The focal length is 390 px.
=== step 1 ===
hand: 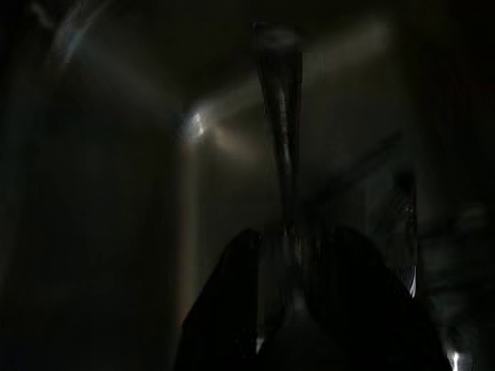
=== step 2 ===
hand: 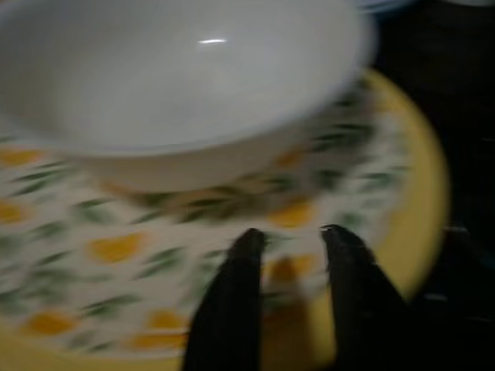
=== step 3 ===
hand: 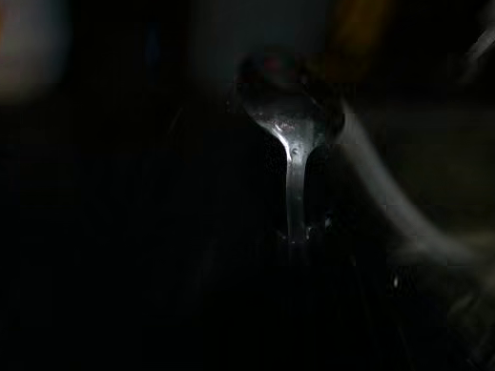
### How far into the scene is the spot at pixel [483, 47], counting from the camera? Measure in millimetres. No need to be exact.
449 millimetres

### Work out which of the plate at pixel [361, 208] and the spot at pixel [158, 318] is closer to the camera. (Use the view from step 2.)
The spot at pixel [158, 318]

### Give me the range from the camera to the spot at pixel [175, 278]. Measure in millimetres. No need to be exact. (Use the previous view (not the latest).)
136 millimetres

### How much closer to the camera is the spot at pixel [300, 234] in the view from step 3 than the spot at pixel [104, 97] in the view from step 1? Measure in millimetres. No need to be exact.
308 millimetres

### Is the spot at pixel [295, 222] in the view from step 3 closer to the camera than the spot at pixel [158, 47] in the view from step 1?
Yep

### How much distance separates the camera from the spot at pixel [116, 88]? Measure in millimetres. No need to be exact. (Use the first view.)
420 millimetres

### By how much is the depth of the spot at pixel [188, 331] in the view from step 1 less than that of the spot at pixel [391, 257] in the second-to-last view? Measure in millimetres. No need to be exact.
56 millimetres

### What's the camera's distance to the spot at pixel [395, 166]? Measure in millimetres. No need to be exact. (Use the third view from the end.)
329 millimetres

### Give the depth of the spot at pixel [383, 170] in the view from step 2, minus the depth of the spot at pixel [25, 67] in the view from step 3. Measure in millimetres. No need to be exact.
-121 millimetres

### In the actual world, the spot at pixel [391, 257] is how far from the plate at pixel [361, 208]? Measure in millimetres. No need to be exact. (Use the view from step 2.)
24 millimetres

